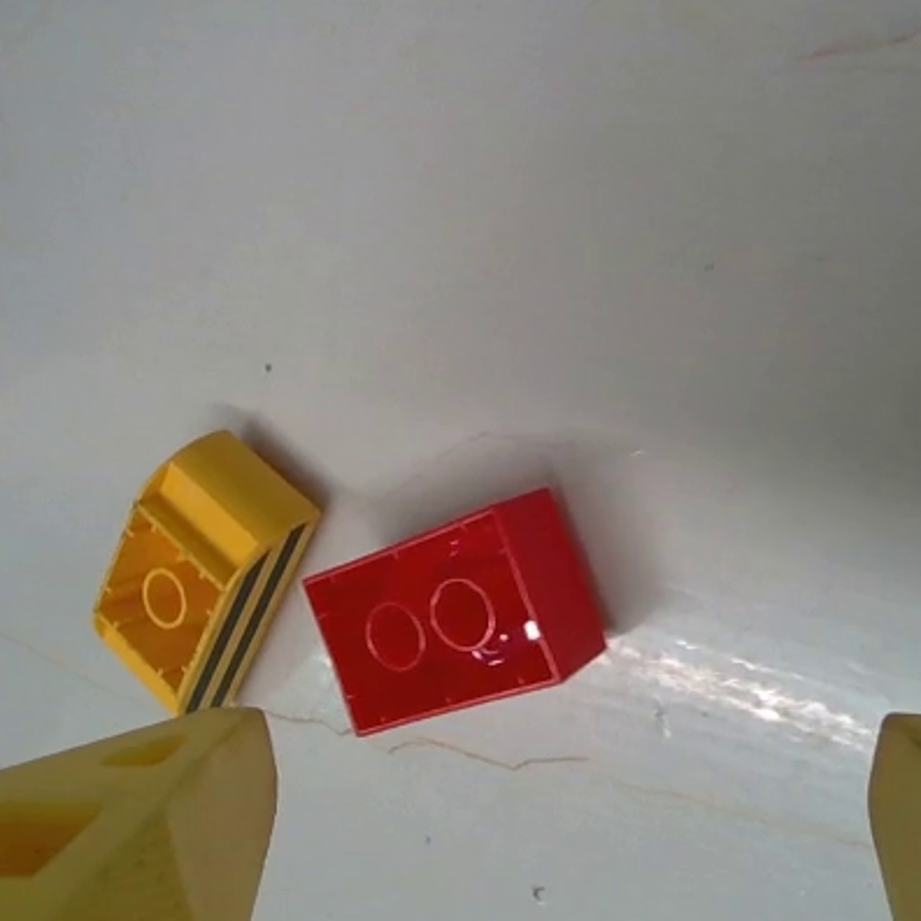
To group a napkin with the yellow brick located at (201, 566), which side of the photo, right or left, should it be placed on?
A: right
B: left
B
If the gripper moved sideways into the yellow brick located at (201, 566), which side of the gripper, right or left, would trail behind the contact, as the camera sees it?
A: left
B: right
B
